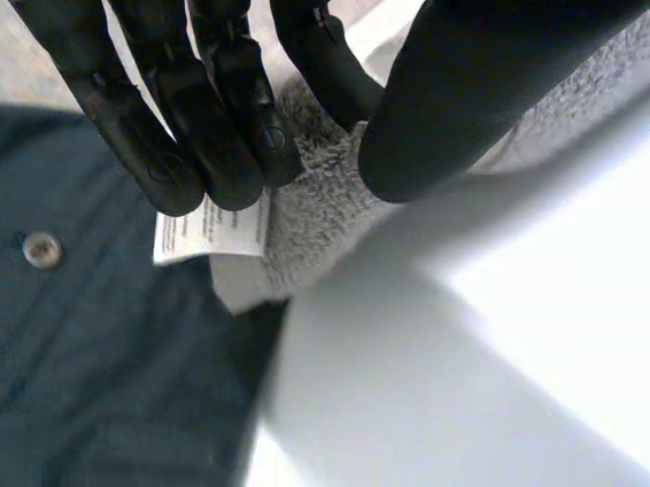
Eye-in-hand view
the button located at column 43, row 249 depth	20cm
